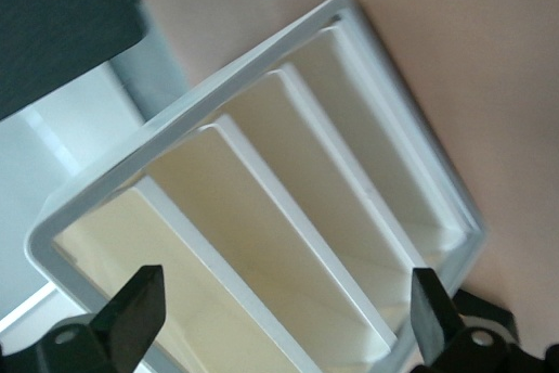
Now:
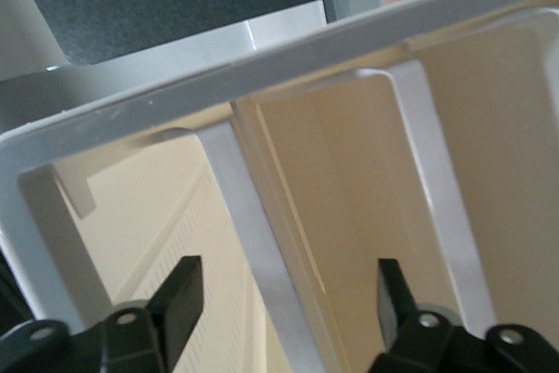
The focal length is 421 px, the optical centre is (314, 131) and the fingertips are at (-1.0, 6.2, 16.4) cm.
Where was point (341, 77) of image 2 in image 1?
[191, 134]
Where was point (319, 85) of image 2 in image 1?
[181, 141]
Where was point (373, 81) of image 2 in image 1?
[208, 131]
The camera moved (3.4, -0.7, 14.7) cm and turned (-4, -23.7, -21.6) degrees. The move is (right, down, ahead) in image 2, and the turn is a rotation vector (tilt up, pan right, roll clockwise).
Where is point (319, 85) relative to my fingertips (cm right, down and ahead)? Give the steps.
Same point in image 1: (181, 141)
Lens distortion: small
With the camera's turn undone = (181, 141) rotated by (4, 23.7, 21.6) degrees = (366, 96)
Parallax in x = 366 - 319 = 47 px
Pixels from centre = 366 - 314 = 52 px
Depth = (focal length * move right - pixels from centre * move ahead) / parallax = (421 * 3.4 - 52 * 14.7) / 47 = (1431.4 - 764.4) / 47 = 667 / 47 = 14.2 cm
Right of the camera = (x - centre x) * depth / focal length = (319 - 314) * 14.2 / 421 = 0.2 cm
Down from the camera = (y - centre y) * depth / focal length = (85 - 131) * 14.2 / 421 = -1.6 cm
Offset = (right, down, depth) - fingertips = (0.2, -1.6, 14.2) - (-1.0, 6.2, 16.4) = (1.2, -7.8, -2.2) cm
Between the fingers? no
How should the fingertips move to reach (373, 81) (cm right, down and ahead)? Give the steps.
Same point in image 1: (208, 131)
Lens distortion: small, but there's too little parallax to triangulate reliably
Estimated depth: about 15.2 cm
Right of the camera = (x - centre x) * depth / focal length = (373 - 314) * 15.2 / 421 = 2.1 cm
Down from the camera = (y - centre y) * depth / focal length = (81 - 131) * 15.2 / 421 = -1.8 cm
Offset = (right, down, depth) - fingertips = (2.1, -1.8, 15.2) - (-1.0, 6.2, 16.4) = (3.1, -8.0, -1.2) cm
Between the fingers? no
